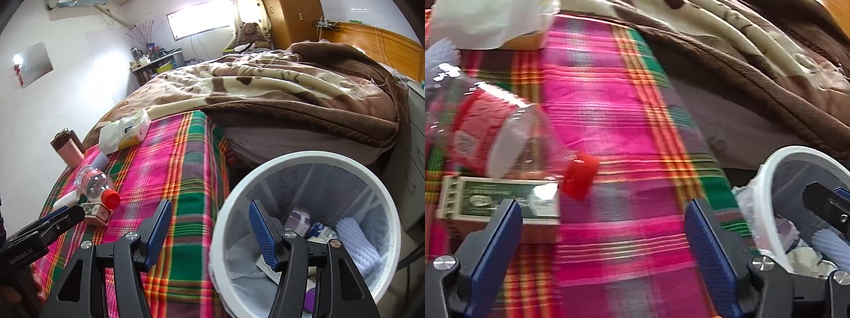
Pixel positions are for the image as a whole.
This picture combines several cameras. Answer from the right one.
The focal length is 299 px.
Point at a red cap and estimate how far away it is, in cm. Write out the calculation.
Position in the image: (580, 175)
Edges: (569, 197), (588, 154)
Apparent size = sqrt((588 - 569)**2 + (197 - 154)**2) = 47 px
Real size ~ 2.9 cm
Distance from the camera = focal length * real size / apparent size = 299 * 2.9 / 47 = 18.4 cm
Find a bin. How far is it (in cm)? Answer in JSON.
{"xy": [795, 169], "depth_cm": 32.7}
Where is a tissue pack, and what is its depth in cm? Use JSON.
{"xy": [495, 13], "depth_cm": 28.5}
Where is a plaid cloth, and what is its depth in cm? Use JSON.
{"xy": [606, 102], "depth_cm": 29.1}
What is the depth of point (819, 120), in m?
0.57
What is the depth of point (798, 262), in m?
0.28
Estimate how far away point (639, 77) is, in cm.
33.7
